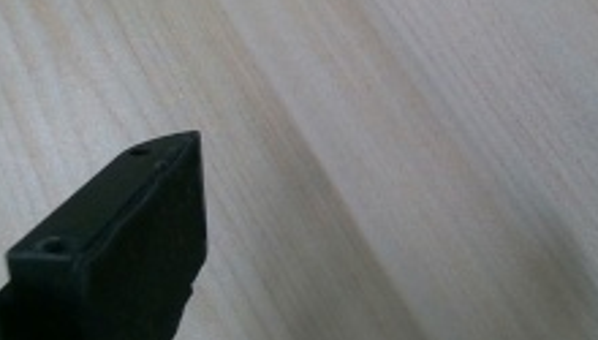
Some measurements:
[INFO] the spot at pixel (x=319, y=322) → the spot at pixel (x=588, y=6) length (mm): 94
[INFO] the spot at pixel (x=588, y=6) camera distance (mm): 129
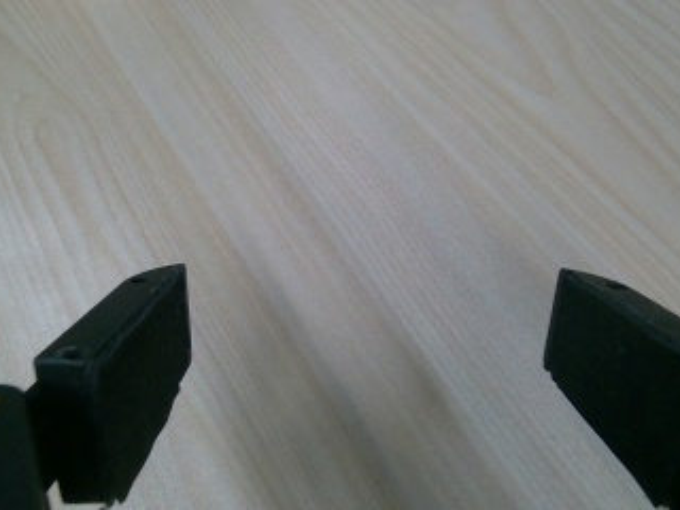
[INFO] the spot at pixel (x=347, y=120) → the spot at pixel (x=532, y=105) length (mm): 69
[INFO] the spot at pixel (x=139, y=60) camera distance (mm): 172
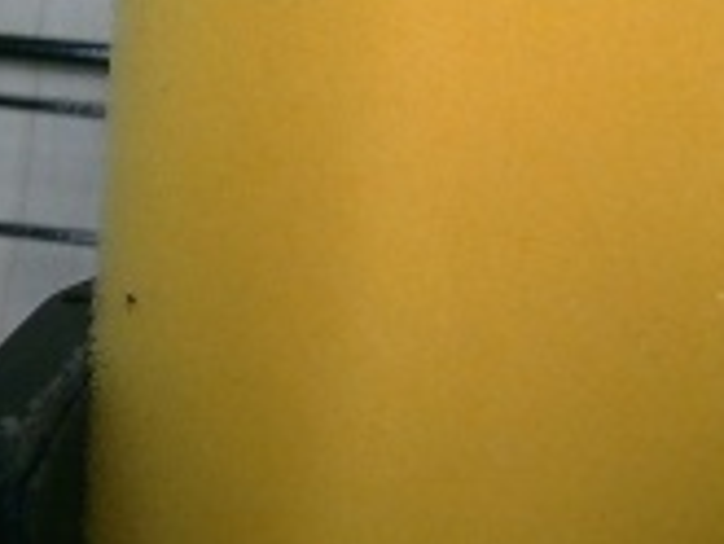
[INFO] the spot at pixel (x=234, y=217) → the spot at pixel (x=46, y=515) length (mm): 26
[INFO] the spot at pixel (x=247, y=370) camera distance (mm): 75
